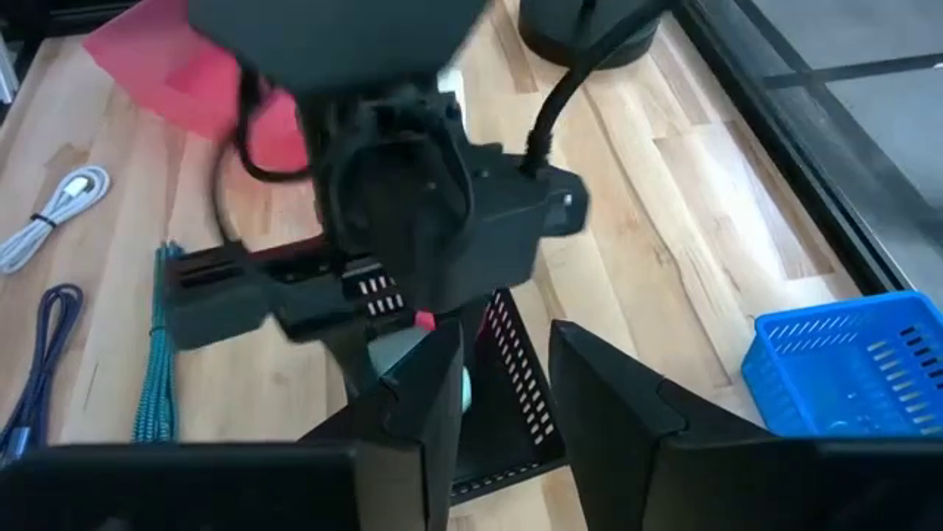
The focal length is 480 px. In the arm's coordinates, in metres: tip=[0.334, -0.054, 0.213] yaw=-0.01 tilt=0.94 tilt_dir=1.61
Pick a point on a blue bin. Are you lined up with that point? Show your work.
Blue bin: pixel (843, 362)
Where the gripper would land, going straight down: (510, 480)
Offset right in the picture: about 0.240 m
Offset up in the picture: about 0.081 m
Picture right, in the arm's axes = (cos(yaw), sin(yaw)) = (cos(-0.01), sin(-0.01)) = (1.000, -0.010)
Picture up, in the arm's axes = (-sin(yaw), cos(yaw)) = (0.010, 1.000)
Move = offset right * picture right + offset up * picture up = 0.240 * (1.000, -0.010) + 0.081 * (0.010, 1.000) = (0.241, 0.079) m
New position = tip + move = (0.334, -0.054) + (0.241, 0.079) = (0.575, 0.025) m
Distance to move = sqrt(0.241^2 + 0.079^2) = 0.254 m
Lined up (within 0.02 m)? 0.254 >= 0.02, so no
